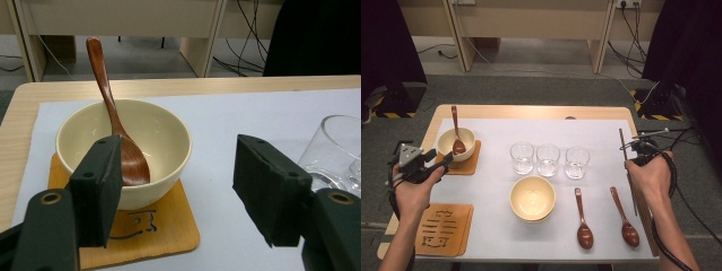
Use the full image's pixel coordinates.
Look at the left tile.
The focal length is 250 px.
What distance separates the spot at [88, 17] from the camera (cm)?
138 cm

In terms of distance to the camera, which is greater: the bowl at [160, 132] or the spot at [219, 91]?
the spot at [219, 91]

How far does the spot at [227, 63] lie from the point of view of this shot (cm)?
221 cm

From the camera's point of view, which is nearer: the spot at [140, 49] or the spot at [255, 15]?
the spot at [255, 15]

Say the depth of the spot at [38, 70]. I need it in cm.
154 cm

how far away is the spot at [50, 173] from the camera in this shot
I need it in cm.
25 cm

